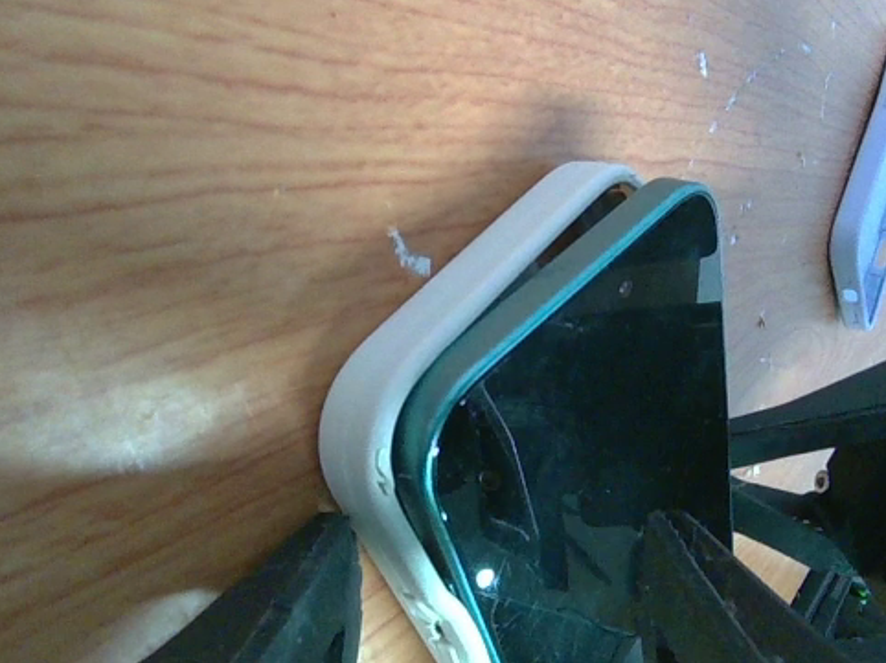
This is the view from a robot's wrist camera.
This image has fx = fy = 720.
Looking across the image horizontally, which side of the gripper fingers is the white case at [372, 388] on?
=> left
Based on this photo, does the phone at [572, 415] appear left of the end effector?
=> no
To decrease the distance from the phone at [572, 415], which vertical direction in the image should the gripper take?
=> up
